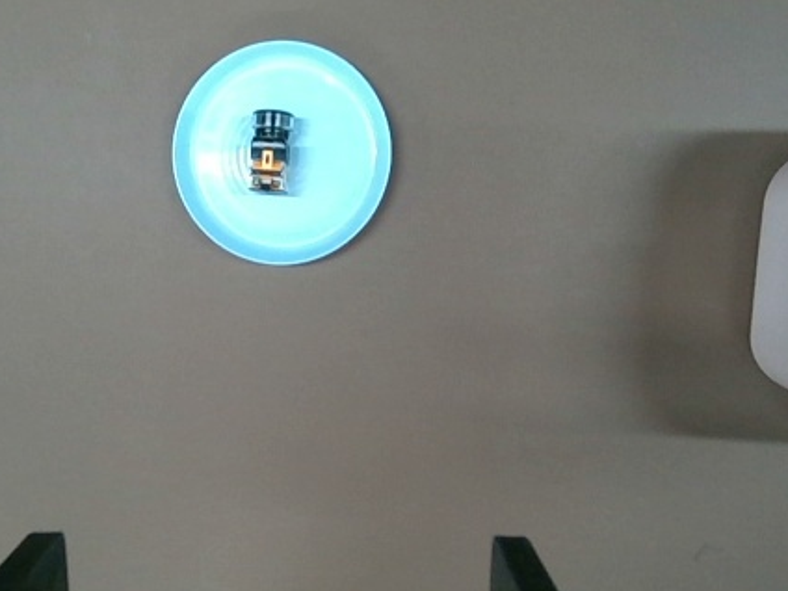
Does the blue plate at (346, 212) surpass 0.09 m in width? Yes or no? Yes.
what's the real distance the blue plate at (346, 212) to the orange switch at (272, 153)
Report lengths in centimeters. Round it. Around 8 cm.
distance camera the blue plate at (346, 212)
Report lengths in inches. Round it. Its depth is about 24 in.
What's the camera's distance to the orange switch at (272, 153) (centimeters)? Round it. About 59 cm.
